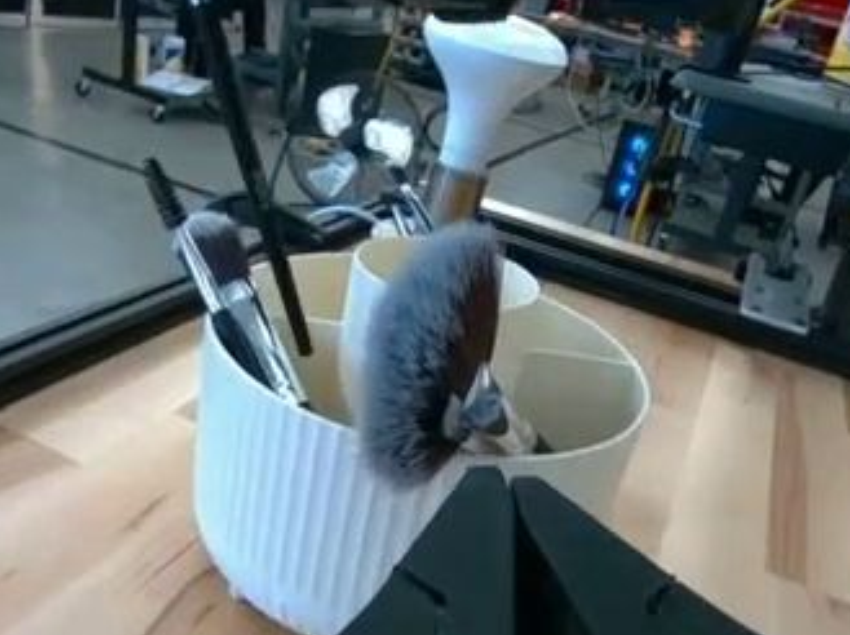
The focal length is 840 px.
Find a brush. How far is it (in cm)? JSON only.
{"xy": [437, 411], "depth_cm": 19.9}
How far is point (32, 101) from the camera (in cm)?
382.7
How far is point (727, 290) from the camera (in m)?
0.651
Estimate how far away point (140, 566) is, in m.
0.285
